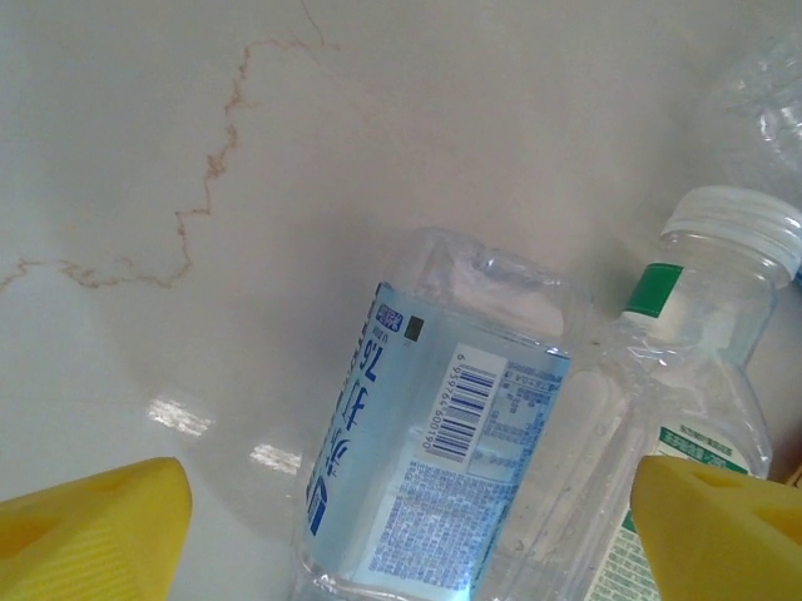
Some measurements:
Question: Suppose the camera faces due south. Is the blue-labelled bottle at 439,463 on the west or east side of the white-capped bottle at 713,288?
A) east
B) west
Answer: A

Question: Scanning sideways across the image, starting from which edge, left or right, would the white-capped bottle at 713,288 turn up sooner?
A) left
B) right
Answer: B

